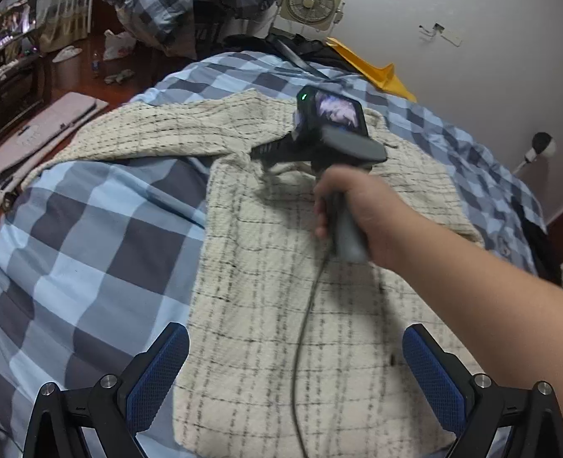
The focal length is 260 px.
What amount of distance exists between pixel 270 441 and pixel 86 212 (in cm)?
34.7

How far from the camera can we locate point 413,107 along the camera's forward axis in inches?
29.85

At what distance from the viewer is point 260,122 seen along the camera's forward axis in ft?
1.477

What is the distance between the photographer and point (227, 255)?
278mm

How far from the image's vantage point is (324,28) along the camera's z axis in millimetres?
1373

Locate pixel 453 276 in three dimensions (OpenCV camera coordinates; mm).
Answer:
(119, 31, 148)

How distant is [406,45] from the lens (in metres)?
1.396

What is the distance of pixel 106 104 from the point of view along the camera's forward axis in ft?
3.710

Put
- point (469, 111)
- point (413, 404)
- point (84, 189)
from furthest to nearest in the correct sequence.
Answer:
point (469, 111) > point (84, 189) > point (413, 404)

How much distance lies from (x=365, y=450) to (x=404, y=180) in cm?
48.6

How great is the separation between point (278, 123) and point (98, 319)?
17.92 inches

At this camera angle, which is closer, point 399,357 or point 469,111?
point 399,357

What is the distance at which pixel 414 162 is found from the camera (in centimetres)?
55.2

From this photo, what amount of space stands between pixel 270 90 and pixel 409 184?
406mm

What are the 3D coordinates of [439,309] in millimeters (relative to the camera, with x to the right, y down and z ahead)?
(119, 59, 160)

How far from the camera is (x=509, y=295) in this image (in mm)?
117

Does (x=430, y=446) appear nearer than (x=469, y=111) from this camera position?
Yes

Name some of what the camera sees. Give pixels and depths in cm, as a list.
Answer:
- bedspread [84,252]: 24.4 cm
